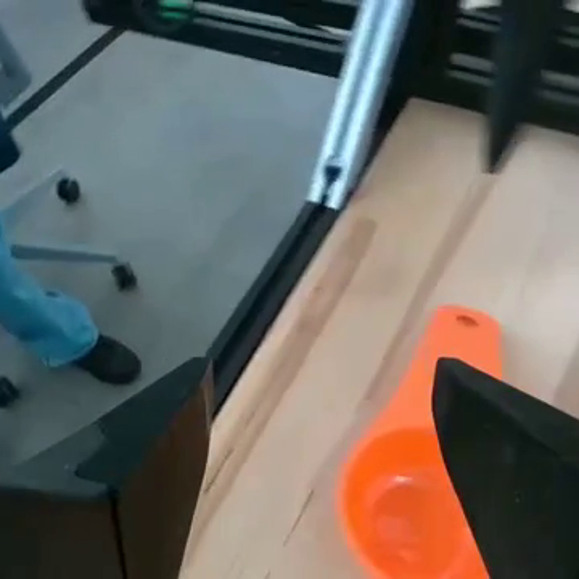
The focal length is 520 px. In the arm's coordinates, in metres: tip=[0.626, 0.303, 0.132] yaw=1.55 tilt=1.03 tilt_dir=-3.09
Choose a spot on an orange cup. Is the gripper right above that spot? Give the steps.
Orange cup: at (409, 481)
Going straight down, the gripper lands at: (338, 504)
Offset right in the image ≈ 0.027 m
Offset up in the image ≈ 0.011 m
Image right, in the arm's axes = (cos(yaw), sin(yaw)) = (cos(1.55), sin(1.55)) = (0.021, 1.000)
Image up, in the arm's axes = (-sin(yaw), cos(yaw)) = (-1.000, 0.021)
Move = offset right * image right + offset up * image up = 0.027 * (0.021, 1.000) + 0.011 * (-1.000, 0.021) = (-0.010, 0.027) m
Goal = tip + move = (0.626, 0.303) + (-0.010, 0.027) = (0.616, 0.330) m
Distance to move = sqrt((-0.010)^2 + 0.027^2) = 0.029 m
Lined up (within 0.02 m)? 0.029 >= 0.02, so no
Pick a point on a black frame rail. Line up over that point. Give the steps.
Black frame rail: at (287, 256)
Going straight down, the gripper lands at: (338, 504)
Offset right in the image ≈ -0.018 m
Offset up in the image ≈ 0.136 m
Image right, in the arm's axes = (cos(yaw), sin(yaw)) = (cos(1.55), sin(1.55)) = (0.021, 1.000)
Image up, in the arm's axes = (-sin(yaw), cos(yaw)) = (-1.000, 0.021)
Move = offset right * image right + offset up * image up = -0.018 * (0.021, 1.000) + 0.136 * (-1.000, 0.021) = (-0.136, -0.015) m
Goal = tip + move = (0.626, 0.303) + (-0.136, -0.015) = (0.490, 0.288) m
Distance to move = sqrt((-0.136)^2 + (-0.015)^2) = 0.137 m
Lined up to begin with (within 0.02 m)? 0.137 >= 0.02, so no
